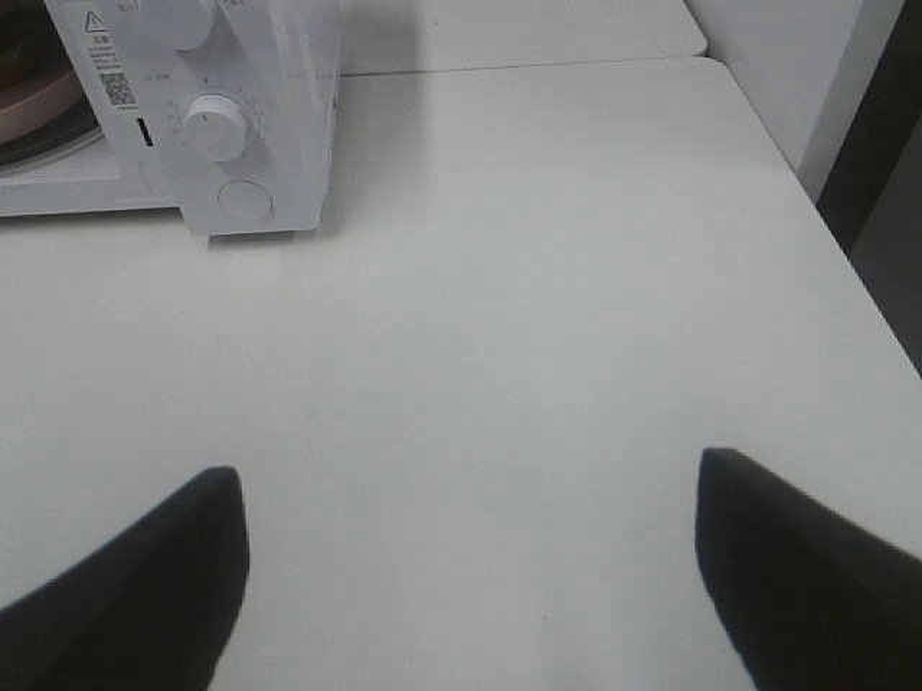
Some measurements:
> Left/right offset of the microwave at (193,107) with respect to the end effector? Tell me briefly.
My estimate is 15.2 cm to the left.
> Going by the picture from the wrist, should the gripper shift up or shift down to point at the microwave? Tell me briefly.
Needs to go up.
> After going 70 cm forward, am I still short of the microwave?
no
